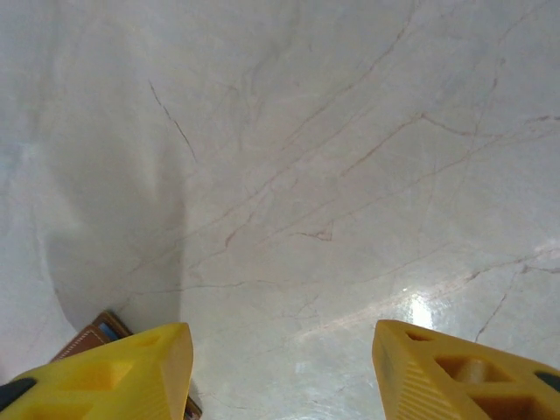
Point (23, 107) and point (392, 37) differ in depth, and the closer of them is point (392, 37).
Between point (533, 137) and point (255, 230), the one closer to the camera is point (533, 137).
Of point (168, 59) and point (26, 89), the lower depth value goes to point (168, 59).
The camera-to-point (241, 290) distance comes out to 19.0 cm.
